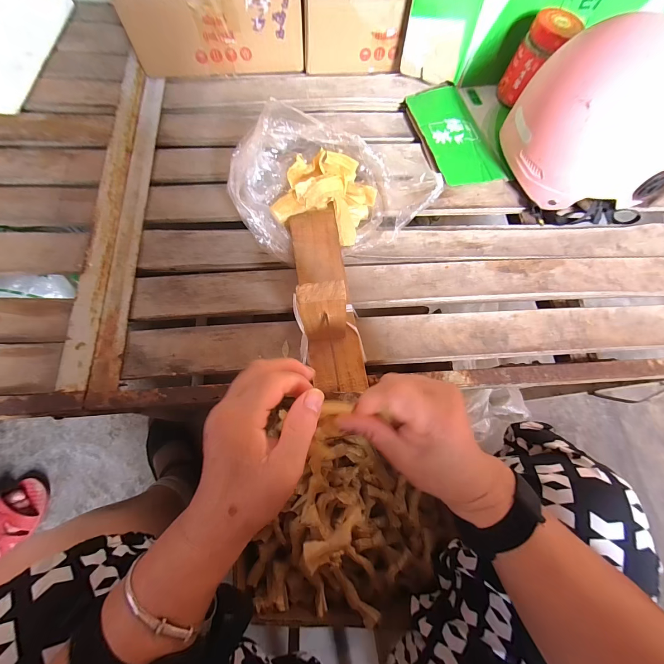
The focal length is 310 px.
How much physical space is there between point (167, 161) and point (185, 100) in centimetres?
13.4

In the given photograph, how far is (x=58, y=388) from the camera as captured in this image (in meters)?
0.350

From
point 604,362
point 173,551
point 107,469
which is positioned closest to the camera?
point 173,551

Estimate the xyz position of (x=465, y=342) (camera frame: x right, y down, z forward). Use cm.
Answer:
(16.4, 1.3, 38.4)

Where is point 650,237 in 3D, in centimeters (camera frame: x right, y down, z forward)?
(46.6, -13.8, 45.8)

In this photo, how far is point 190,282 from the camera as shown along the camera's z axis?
40.6 centimetres

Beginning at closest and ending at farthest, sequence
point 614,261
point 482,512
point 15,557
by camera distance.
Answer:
1. point 482,512
2. point 15,557
3. point 614,261

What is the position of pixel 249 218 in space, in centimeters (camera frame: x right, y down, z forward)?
(-9.8, -13.5, 37.1)

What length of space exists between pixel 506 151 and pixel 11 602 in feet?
2.306

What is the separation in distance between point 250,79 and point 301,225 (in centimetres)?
34.2

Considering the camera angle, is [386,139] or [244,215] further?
[386,139]

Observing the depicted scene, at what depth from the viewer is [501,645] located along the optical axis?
10.82 inches

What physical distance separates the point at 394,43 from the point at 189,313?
1.778ft

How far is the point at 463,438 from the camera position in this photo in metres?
0.217

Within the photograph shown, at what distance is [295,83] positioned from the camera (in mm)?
528

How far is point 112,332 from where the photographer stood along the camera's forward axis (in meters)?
0.377

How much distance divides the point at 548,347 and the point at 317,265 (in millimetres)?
301

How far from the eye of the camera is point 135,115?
50.1cm

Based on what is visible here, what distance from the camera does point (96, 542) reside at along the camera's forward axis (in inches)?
11.27

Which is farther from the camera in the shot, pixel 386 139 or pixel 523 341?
pixel 386 139

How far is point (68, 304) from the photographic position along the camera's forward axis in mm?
389

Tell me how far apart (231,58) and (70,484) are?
2.791 ft

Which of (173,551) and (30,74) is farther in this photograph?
(30,74)
